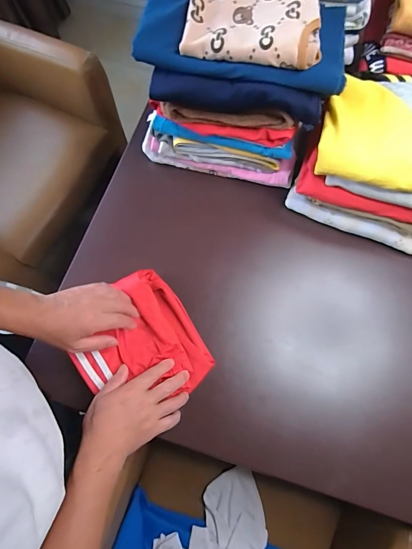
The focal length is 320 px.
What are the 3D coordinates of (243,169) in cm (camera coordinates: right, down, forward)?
(7.9, -21.3, 64.3)

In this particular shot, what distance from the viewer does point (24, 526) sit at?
301 mm

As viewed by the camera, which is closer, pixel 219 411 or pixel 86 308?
pixel 86 308

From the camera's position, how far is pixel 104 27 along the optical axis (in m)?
1.661

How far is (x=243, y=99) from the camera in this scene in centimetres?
49.0

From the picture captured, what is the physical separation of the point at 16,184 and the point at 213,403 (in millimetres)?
998

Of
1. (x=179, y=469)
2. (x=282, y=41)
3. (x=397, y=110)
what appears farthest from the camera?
(x=179, y=469)

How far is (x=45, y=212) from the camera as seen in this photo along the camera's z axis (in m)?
1.119

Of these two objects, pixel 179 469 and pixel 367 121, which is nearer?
pixel 367 121

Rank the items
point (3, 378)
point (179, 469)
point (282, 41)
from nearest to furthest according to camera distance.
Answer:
point (3, 378) → point (282, 41) → point (179, 469)

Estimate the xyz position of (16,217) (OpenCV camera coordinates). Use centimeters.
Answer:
(-62.1, -18.7, 109.3)

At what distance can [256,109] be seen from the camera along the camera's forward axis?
50.2cm

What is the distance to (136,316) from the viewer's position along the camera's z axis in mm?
553

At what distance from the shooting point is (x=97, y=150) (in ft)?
3.790

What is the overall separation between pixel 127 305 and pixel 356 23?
0.637 m

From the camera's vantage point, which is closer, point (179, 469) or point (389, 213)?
point (389, 213)

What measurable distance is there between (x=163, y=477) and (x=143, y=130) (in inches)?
33.46

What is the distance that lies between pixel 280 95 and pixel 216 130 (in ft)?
0.418

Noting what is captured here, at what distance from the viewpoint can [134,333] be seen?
22.56 inches

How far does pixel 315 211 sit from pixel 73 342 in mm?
495

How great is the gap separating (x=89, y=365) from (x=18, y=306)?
0.509ft

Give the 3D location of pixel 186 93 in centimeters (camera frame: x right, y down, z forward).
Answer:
(-2.7, -28.1, 49.9)

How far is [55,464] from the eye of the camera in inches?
14.41
